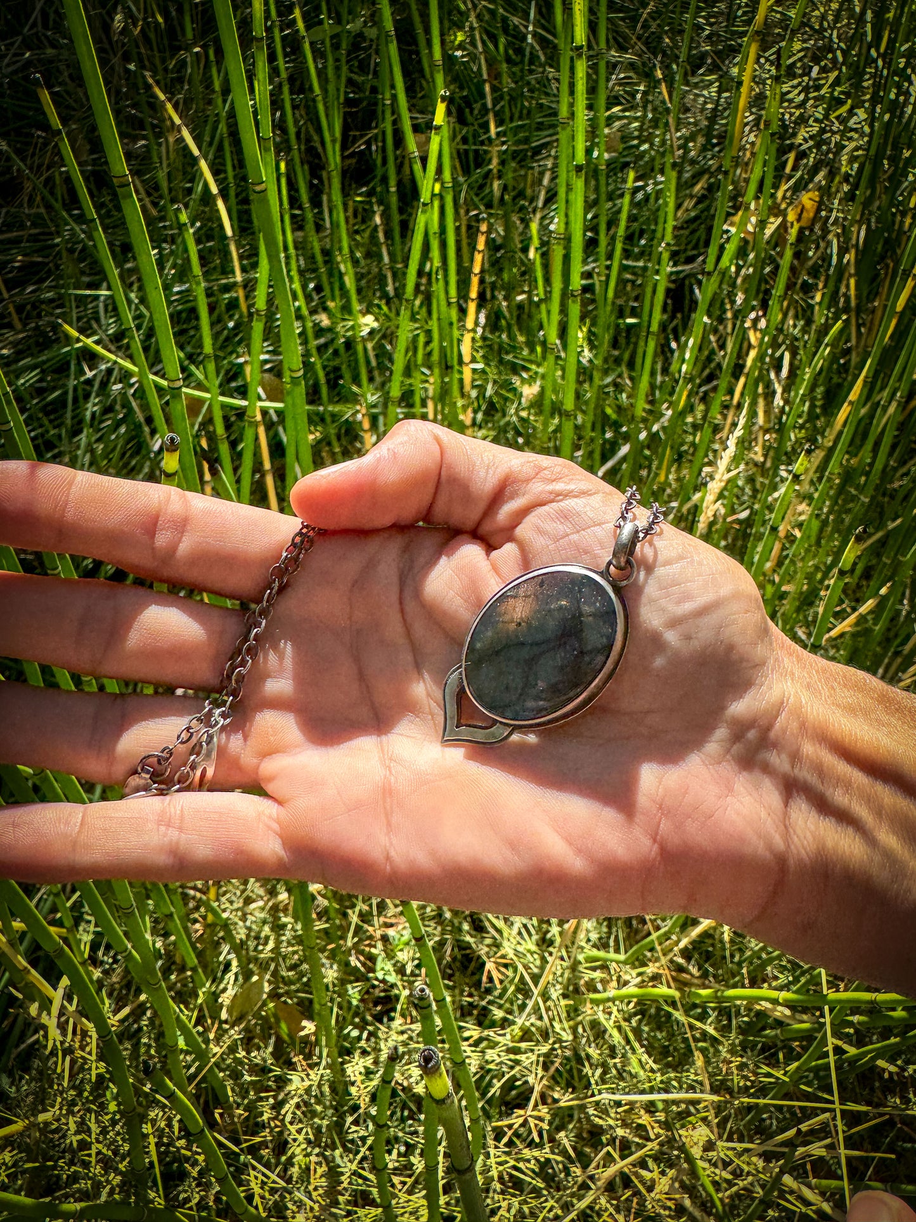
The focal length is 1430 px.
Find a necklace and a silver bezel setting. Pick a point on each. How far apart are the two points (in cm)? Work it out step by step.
Necklace: at (495, 668), depth ~ 27.9 cm
Silver bezel setting: at (595, 682), depth ~ 27.3 cm
Gap in the image plane ~ 1.9 cm
Depth gap = 27.9 - 27.3 = 0.6 cm
Distance = sqrt(gap in the image plane**2 + depth gap**2) = sqrt(1.9**2 + 0.6**2) = 2.0 cm
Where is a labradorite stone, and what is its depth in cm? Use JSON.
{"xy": [540, 645], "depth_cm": 27.7}
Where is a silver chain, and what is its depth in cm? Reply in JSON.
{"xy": [227, 693], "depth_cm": 28.7}
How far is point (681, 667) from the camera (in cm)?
27.6
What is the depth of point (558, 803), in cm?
27.2
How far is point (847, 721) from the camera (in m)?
0.285
